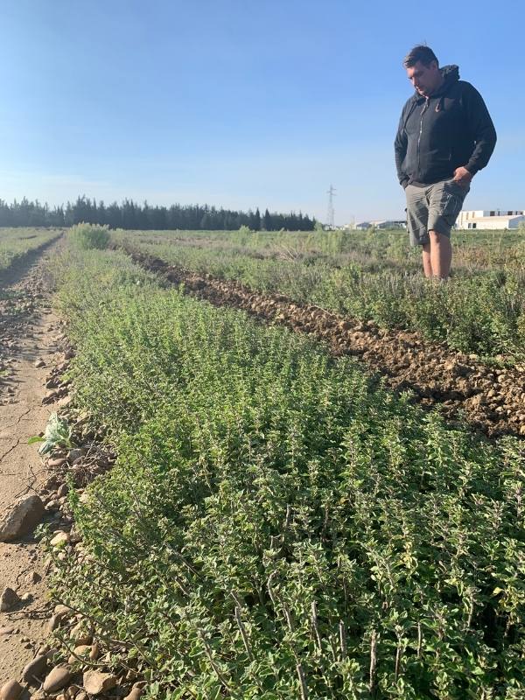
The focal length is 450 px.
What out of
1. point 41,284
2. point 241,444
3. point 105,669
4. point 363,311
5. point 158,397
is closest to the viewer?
point 105,669

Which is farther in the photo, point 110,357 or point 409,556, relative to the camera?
point 110,357

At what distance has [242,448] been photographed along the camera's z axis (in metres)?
2.57

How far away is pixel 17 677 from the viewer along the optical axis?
209cm

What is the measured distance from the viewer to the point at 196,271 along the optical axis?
13086 millimetres

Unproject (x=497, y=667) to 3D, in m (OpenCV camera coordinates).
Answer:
(0.78, 1.05, 1.50)

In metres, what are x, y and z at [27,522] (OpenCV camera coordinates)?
(-1.59, 1.17, 3.07)

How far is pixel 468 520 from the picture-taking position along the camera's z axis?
1868 mm

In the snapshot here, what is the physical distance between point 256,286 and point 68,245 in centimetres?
2150

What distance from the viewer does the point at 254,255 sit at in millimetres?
15328

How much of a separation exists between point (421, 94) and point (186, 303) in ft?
13.2

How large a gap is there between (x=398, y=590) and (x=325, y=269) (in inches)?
317

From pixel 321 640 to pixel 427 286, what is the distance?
15.4ft

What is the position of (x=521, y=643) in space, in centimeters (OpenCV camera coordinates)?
(81, 92, 142)

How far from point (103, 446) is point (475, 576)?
117 inches

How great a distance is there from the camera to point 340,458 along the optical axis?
2.49m

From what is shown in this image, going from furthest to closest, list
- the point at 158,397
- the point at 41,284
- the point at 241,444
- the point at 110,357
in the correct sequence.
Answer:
the point at 41,284, the point at 110,357, the point at 158,397, the point at 241,444

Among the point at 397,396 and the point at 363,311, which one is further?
the point at 363,311

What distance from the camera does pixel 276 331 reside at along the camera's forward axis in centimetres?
489

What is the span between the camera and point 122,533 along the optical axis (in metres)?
2.31

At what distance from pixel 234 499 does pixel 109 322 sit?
14.2 ft

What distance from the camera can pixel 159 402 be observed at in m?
3.44
